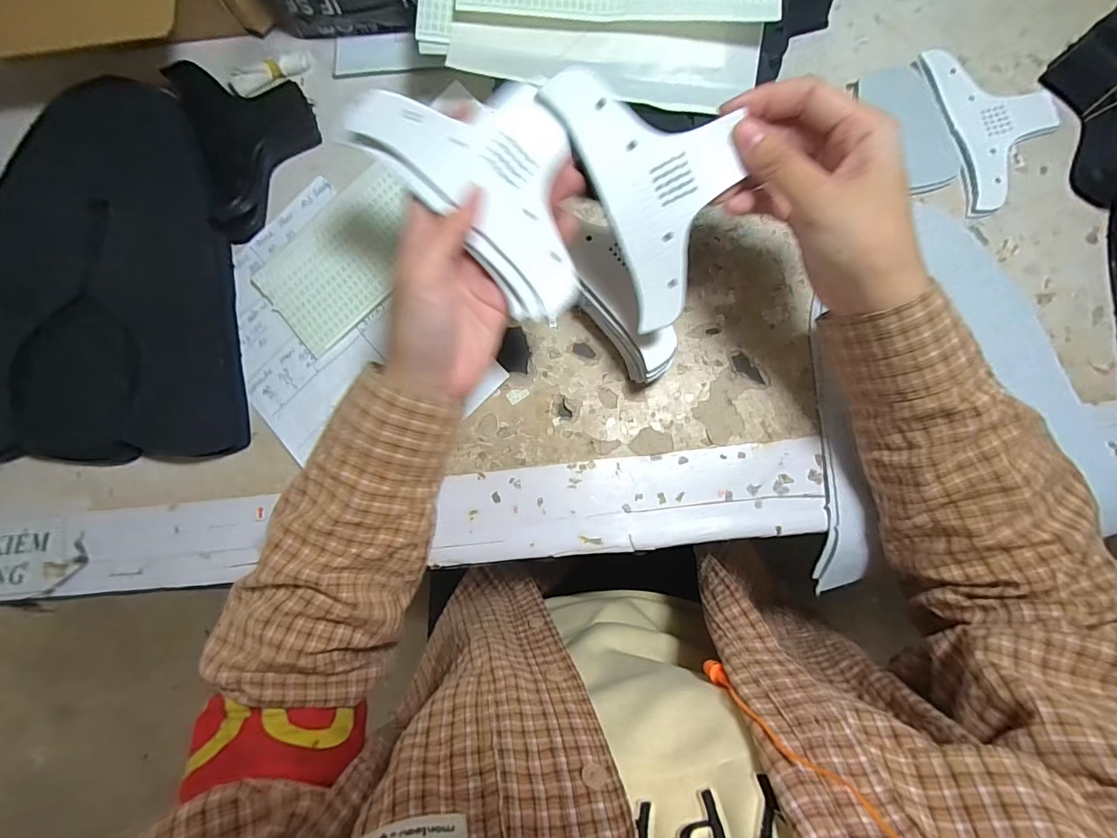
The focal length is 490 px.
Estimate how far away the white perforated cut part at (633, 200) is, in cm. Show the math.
Opposite edges: (562, 70), (669, 326)
Actual size: about 14.4 cm
Size in pixels = sqrt((669 - 562)^2 + (326 - 70)^2) = 277 px
Depth = focal length * actual size / size in pixels = 490 * 14.4 / 277 = 25.5 cm
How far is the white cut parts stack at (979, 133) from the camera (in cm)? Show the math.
Opposite edges: (932, 49), (988, 215)
Actual size: about 12.6 cm
Size in pixels = sqrt((988 - 932)^2 + (215 - 49)^2) = 175 px
Depth = focal length * actual size / size in pixels = 490 * 12.6 / 175 = 35.3 cm
